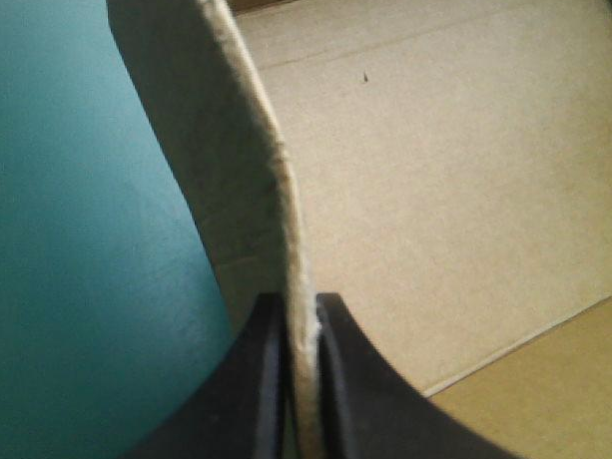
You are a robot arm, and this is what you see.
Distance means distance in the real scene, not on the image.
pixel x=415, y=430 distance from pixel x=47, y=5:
0.485 m
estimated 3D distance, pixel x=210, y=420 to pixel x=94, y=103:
0.394 m
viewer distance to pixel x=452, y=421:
0.068 m
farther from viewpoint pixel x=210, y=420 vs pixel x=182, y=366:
Pixel x=182, y=366
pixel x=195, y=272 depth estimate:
0.378 m
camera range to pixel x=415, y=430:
0.066 m
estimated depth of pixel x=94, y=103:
0.404 m
